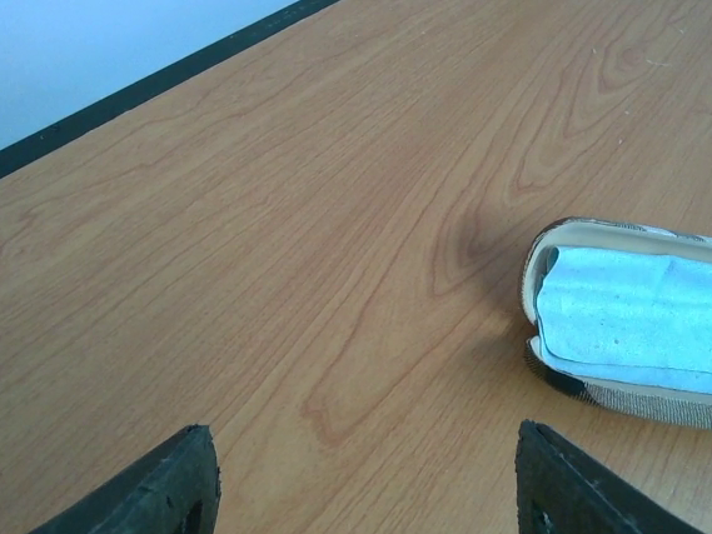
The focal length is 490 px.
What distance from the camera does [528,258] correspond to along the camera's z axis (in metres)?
0.233

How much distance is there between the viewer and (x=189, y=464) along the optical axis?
0.083 metres

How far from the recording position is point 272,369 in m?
0.218

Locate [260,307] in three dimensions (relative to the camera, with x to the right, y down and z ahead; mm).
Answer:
(-45, 19, 232)

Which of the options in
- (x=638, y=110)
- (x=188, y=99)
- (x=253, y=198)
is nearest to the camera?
(x=253, y=198)

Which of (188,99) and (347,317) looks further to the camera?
(188,99)

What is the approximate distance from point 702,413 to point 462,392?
95mm

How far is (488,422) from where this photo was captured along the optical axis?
0.732ft

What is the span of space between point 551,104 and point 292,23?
196 mm

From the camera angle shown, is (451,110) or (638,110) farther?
(638,110)

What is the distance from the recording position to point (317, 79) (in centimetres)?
32.0

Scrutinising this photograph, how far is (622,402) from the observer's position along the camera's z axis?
187 mm

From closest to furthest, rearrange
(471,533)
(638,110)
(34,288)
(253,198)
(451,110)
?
(471,533) < (34,288) < (253,198) < (451,110) < (638,110)

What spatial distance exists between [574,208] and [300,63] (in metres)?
0.200

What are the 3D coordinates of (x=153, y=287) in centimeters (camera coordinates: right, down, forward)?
(-9.4, 0.9, 22.7)

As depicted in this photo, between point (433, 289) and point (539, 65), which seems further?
point (539, 65)

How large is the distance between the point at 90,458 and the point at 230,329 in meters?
0.074

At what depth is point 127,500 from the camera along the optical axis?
6.4 cm

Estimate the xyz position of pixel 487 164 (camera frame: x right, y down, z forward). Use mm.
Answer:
(83, -64, 308)

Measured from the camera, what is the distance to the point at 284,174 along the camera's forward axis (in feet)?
0.903

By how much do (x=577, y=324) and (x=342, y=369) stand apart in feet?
0.393

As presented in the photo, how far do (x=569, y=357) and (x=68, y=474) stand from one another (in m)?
0.221

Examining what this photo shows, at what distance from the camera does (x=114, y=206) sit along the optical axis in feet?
0.806
